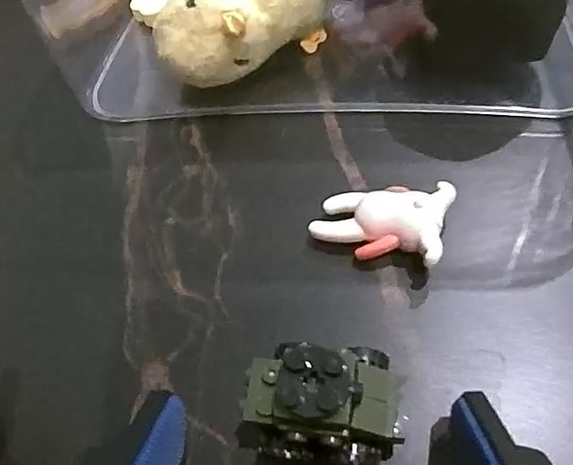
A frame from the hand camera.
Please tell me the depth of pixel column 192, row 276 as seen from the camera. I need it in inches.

6.4 in

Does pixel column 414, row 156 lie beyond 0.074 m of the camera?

yes

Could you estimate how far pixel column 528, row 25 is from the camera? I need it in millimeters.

156 mm

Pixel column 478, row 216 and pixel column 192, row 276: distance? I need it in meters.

0.093 m

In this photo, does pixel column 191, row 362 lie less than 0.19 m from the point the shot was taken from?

yes

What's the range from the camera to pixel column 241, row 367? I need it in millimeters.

143 mm

